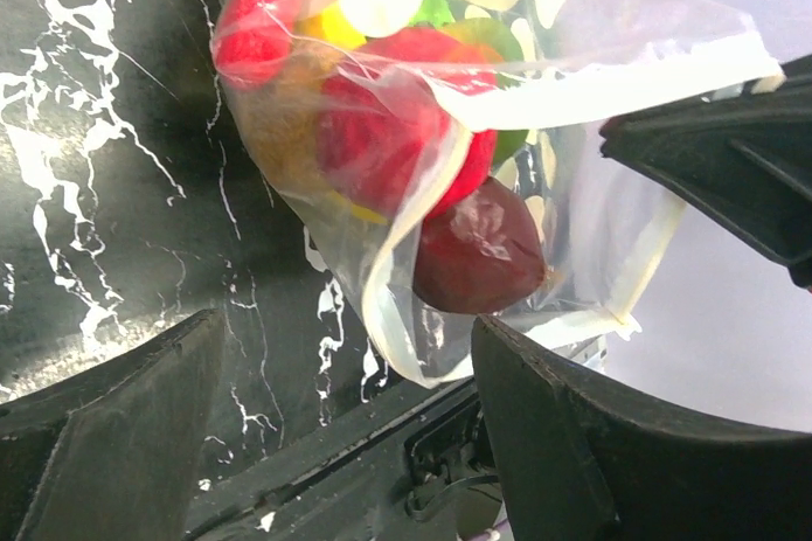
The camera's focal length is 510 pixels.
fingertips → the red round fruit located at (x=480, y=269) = 8.3 centimeters.
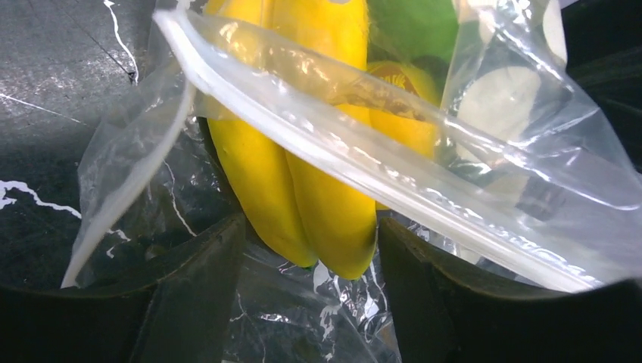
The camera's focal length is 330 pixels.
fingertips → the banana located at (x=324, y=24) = 8.2 centimeters.
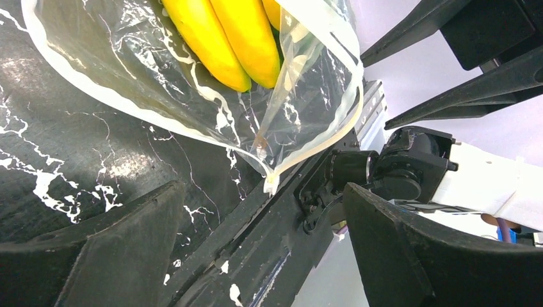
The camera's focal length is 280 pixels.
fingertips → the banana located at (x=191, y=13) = 14.3 centimeters.
